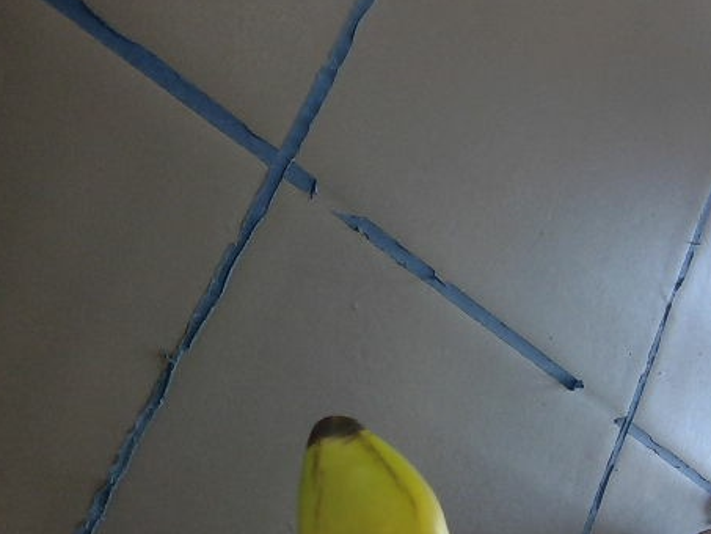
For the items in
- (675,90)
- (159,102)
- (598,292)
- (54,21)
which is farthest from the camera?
(675,90)

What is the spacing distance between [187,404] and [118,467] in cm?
4.1

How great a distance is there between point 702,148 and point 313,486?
0.570 meters

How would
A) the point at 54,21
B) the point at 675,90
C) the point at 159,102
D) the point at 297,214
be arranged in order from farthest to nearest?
the point at 675,90 → the point at 297,214 → the point at 159,102 → the point at 54,21

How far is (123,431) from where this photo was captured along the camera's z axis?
13.15 inches

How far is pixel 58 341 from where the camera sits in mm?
314

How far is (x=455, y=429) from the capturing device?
468mm

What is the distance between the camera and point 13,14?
294 millimetres

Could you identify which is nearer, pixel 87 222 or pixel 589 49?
pixel 87 222

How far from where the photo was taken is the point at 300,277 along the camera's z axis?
38.4 cm

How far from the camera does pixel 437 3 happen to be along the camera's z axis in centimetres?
42.3

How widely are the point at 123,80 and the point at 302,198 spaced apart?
0.334 feet

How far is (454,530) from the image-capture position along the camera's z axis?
47.7cm

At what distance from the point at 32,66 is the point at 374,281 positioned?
7.82 inches

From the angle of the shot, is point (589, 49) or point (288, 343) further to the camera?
point (589, 49)

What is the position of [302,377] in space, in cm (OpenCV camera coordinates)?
(-2.8, 5.9, 39.0)

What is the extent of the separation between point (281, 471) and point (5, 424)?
0.140m

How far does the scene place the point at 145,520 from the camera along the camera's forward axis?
1.128 feet

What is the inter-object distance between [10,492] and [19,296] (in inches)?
3.21

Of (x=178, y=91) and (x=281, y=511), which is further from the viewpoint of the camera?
(x=281, y=511)

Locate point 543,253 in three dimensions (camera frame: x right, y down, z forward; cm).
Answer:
(13.2, -0.9, 50.5)

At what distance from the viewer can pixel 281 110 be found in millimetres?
369

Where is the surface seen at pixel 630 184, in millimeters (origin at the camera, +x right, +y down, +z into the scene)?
(215, -65, 562)
